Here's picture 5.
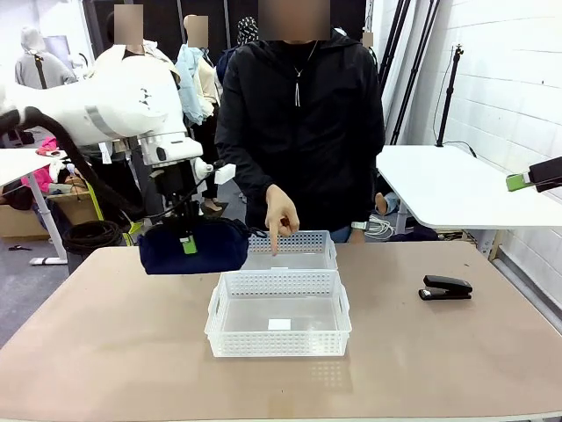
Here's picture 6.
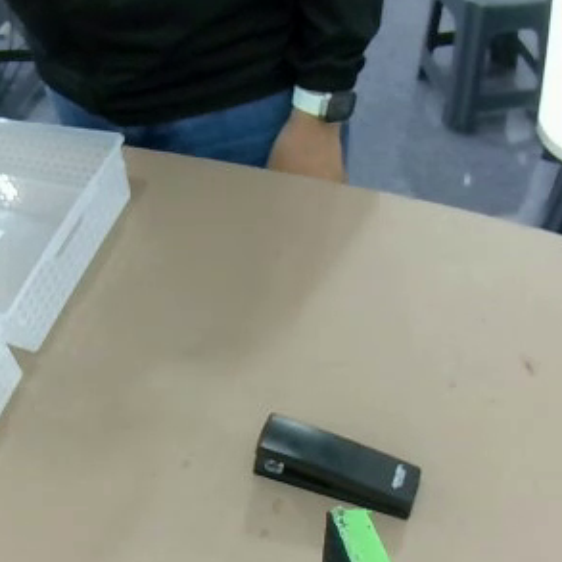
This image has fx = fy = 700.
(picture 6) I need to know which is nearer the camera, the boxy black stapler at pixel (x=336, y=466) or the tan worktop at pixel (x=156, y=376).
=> boxy black stapler
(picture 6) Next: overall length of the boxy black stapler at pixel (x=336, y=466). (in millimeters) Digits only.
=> 113
